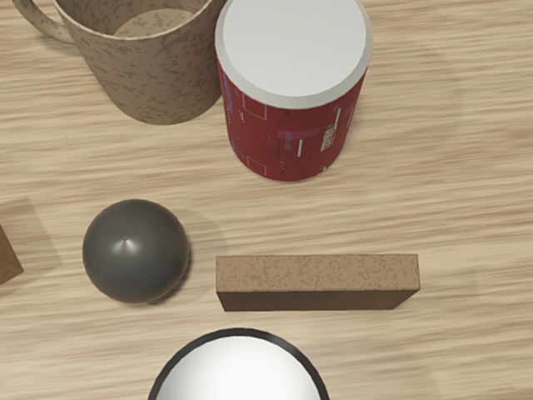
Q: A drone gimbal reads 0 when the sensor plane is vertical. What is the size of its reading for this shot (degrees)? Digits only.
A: 73
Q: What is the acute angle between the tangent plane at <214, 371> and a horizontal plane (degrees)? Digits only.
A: 0
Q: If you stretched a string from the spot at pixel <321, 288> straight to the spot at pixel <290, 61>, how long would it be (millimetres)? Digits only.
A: 106
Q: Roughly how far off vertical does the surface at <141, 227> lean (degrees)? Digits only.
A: 69
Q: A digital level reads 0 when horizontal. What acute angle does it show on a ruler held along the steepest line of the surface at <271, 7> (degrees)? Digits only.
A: 0
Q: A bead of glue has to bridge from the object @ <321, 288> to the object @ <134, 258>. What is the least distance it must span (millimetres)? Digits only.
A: 20
